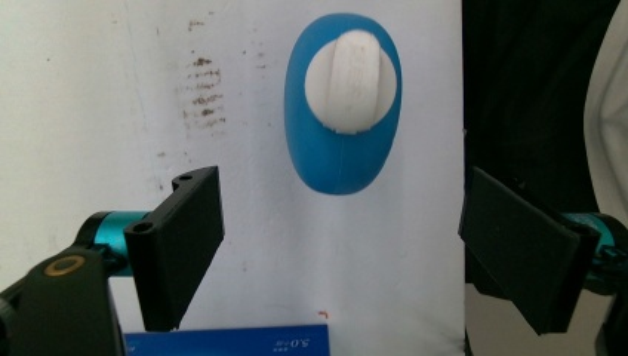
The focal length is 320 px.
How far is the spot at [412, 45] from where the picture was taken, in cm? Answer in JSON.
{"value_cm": 29.4}

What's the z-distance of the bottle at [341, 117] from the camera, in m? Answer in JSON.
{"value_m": 0.115}

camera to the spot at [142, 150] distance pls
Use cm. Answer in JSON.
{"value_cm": 30.8}

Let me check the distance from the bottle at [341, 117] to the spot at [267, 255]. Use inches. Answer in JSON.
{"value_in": 9.4}

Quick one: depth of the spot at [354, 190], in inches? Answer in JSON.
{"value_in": 6.5}

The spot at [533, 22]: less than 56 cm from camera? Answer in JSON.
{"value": true}

